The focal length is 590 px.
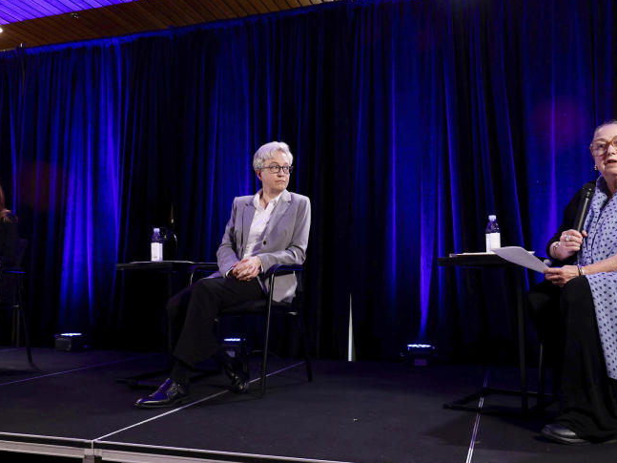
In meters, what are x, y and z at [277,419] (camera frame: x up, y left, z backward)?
(-0.65, 0.11, -2.03)

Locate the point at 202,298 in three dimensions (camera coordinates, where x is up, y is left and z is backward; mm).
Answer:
(-272, 431, -2389)

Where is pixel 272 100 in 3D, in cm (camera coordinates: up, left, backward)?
(100, 28, -457)

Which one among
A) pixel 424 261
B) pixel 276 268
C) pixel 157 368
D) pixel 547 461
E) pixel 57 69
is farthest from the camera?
pixel 57 69

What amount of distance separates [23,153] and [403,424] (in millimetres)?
4536

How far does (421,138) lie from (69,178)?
2993 mm

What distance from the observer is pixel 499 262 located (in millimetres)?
2132

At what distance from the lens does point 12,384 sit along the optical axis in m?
2.81

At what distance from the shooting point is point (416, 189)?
4167 mm

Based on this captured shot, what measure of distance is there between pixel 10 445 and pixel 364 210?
2.90 m

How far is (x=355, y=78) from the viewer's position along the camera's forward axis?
438 centimetres

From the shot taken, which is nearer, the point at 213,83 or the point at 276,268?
the point at 276,268

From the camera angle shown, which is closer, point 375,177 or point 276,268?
point 276,268

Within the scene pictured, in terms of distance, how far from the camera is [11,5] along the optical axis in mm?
4746

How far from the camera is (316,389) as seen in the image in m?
2.70

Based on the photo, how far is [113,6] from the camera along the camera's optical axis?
4.96 meters

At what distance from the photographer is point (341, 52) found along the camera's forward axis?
14.5 ft

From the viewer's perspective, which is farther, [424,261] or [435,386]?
[424,261]

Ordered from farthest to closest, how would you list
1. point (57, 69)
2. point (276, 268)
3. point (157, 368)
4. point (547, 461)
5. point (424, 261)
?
point (57, 69)
point (424, 261)
point (157, 368)
point (276, 268)
point (547, 461)

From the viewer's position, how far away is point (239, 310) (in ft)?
8.19

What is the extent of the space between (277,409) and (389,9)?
322cm

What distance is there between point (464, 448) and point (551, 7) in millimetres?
3385

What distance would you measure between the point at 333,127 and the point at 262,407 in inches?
101
